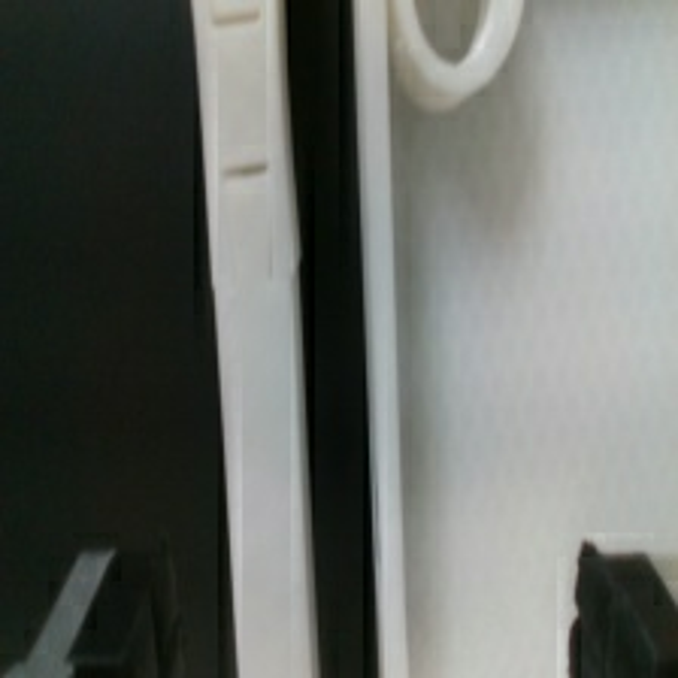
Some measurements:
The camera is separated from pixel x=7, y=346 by 0.152 m.
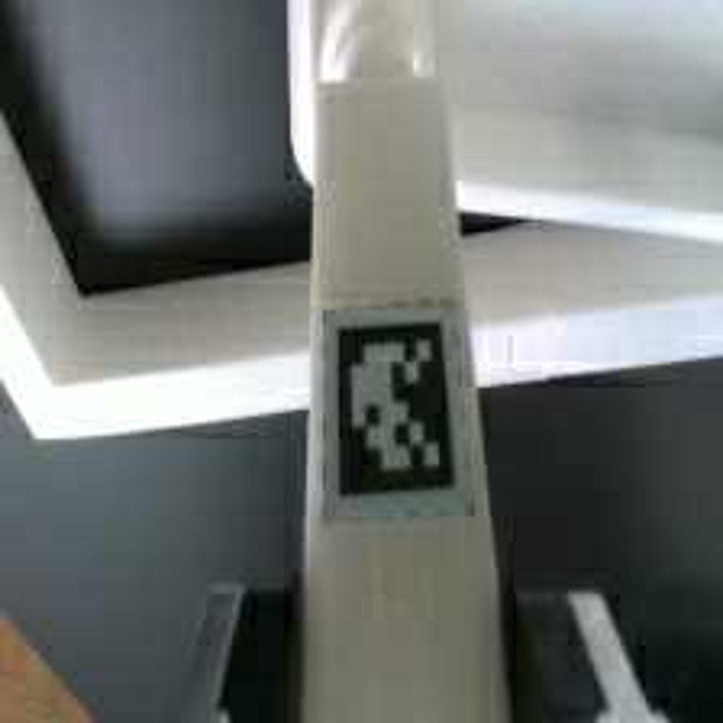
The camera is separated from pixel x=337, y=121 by 0.099 m.
